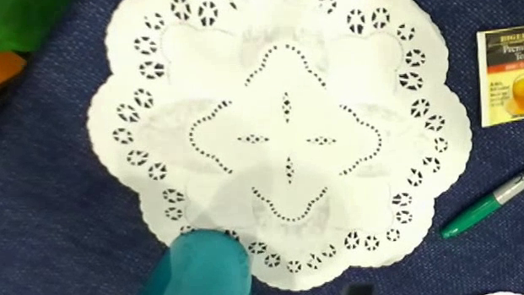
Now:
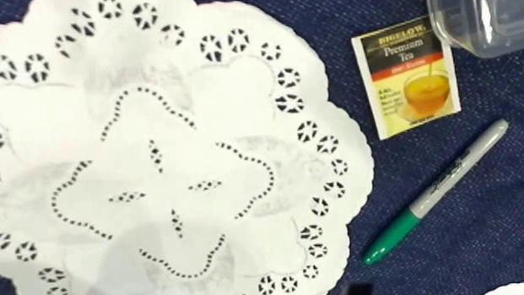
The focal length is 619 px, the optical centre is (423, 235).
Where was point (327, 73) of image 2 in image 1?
[449, 60]
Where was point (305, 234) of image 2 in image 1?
[397, 200]
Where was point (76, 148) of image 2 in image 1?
[222, 88]
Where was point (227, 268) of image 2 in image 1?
[322, 218]
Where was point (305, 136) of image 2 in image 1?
[417, 112]
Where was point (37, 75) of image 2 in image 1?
[206, 20]
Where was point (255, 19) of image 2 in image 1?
[399, 1]
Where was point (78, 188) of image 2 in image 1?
[214, 124]
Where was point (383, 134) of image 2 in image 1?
[485, 122]
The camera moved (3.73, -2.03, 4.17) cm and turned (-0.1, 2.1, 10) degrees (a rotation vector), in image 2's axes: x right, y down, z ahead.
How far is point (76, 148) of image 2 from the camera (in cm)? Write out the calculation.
Match in image 1: (222, 88)
Lens distortion: small
Without the rotation = (222, 88) rotated by (0.1, -2.1, -10) degrees = (174, 125)
Parallax in x = 174 − 76 = 98 px
Pixels from centre = 174 − 423 = -249 px
Depth = (focal length × move right − pixels from centre × move ahead) / parallax = (619 × 3.73 − (-249) × 4.17) / 98 = (2308.87 − (-1038.33)) / 98 = 3347.2 / 98 = 34.2 cm
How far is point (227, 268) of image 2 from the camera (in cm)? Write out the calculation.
Match in image 1: (322, 218)
Lens distortion: small
Without the rotation = (322, 218) rotated by (0.1, -2.1, -10) degrees = (297, 237)
Parallax in x = 297 − 227 = 70 px
Pixels from centre = 297 − 423 = -126 px
Depth = (focal length × move right − pixels from centre × move ahead) / parallax = (619 × 3.73 − (-126) × 4.17) / 70 = (2308.87 − (-525.42)) / 70 = 2834.29 / 70 = 40.5 cm
